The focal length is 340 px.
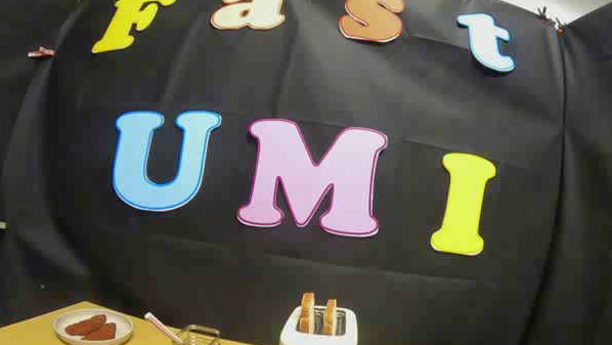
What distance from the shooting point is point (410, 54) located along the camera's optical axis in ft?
2.952

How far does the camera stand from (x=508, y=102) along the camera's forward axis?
2.819ft

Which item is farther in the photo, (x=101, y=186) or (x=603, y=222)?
(x=101, y=186)

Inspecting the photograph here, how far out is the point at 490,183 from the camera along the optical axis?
804 millimetres

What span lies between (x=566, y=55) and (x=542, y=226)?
0.744m

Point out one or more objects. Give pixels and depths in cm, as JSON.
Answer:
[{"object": "plate", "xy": [94, 329], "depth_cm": 58.6}]

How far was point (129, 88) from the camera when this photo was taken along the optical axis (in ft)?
3.062

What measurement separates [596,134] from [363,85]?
72.6 centimetres

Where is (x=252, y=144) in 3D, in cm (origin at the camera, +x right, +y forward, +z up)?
(-13.7, 85.3, 8.4)

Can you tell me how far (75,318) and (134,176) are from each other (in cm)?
47.2

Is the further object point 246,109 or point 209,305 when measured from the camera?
point 246,109

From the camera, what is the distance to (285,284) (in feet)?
2.517

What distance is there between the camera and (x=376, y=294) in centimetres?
74.6

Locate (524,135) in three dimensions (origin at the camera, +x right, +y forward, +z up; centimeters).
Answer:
(63.1, 83.5, 15.5)

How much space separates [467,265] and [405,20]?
2.795 ft

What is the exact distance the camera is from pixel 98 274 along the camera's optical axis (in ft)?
2.770

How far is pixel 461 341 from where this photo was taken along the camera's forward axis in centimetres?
71.3

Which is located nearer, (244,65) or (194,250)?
(194,250)
